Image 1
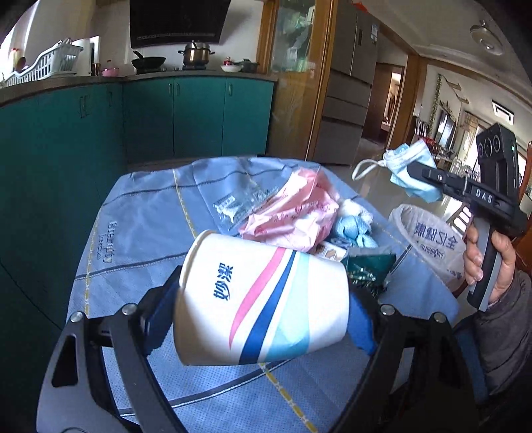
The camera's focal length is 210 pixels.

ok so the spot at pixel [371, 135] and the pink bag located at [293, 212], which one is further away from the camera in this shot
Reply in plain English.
Out of the spot at pixel [371, 135] and the pink bag located at [293, 212], the one further from the camera is the spot at pixel [371, 135].
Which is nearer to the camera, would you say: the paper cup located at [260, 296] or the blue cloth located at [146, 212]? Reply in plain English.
Between the paper cup located at [260, 296] and the blue cloth located at [146, 212], the one more in the foreground is the paper cup.
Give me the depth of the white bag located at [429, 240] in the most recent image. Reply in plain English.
Along the camera's viewing axis, the white bag located at [429, 240] in the most recent image is 46.4 centimeters out.
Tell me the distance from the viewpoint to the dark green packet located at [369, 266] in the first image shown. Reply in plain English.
The distance from the camera to the dark green packet located at [369, 266] in the first image shown is 17.4 centimeters.
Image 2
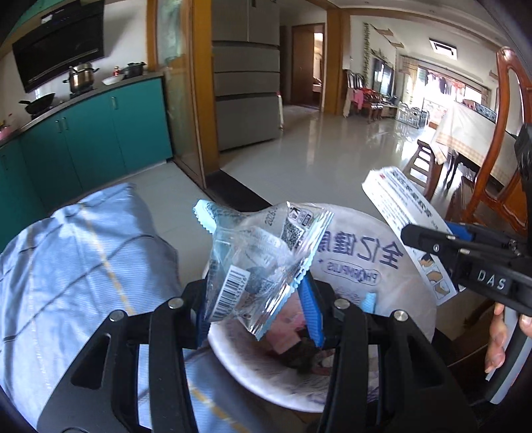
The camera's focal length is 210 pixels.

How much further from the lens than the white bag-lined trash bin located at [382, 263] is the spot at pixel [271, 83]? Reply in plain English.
Relative to the camera, the spot at pixel [271, 83] is deeper than the white bag-lined trash bin located at [382, 263] by 136.3 centimeters.
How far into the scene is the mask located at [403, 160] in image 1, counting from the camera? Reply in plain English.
The image puts the mask located at [403, 160] in image 1 at a depth of 17.6 centimeters.
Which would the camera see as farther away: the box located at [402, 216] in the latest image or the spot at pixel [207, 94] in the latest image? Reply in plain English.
Between the box located at [402, 216] in the latest image and the spot at pixel [207, 94] in the latest image, the object deeper in the scene is the spot at pixel [207, 94] in the latest image.
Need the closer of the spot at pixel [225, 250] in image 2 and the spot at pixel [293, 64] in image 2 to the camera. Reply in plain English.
Between the spot at pixel [225, 250] in image 2 and the spot at pixel [293, 64] in image 2, the one that comes first in depth is the spot at pixel [225, 250] in image 2.
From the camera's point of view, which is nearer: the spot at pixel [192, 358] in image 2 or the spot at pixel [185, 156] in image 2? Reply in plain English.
Between the spot at pixel [192, 358] in image 2 and the spot at pixel [185, 156] in image 2, the one that comes first in depth is the spot at pixel [192, 358] in image 2.
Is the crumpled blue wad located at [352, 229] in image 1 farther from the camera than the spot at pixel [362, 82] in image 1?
no
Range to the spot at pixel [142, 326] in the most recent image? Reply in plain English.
The spot at pixel [142, 326] in the most recent image sits 6.4 centimeters from the camera.
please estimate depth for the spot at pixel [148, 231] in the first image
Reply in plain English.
The estimated depth of the spot at pixel [148, 231] in the first image from the camera is 26.2 centimeters.
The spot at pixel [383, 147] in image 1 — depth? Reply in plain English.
The depth of the spot at pixel [383, 147] in image 1 is 388.4 centimeters.
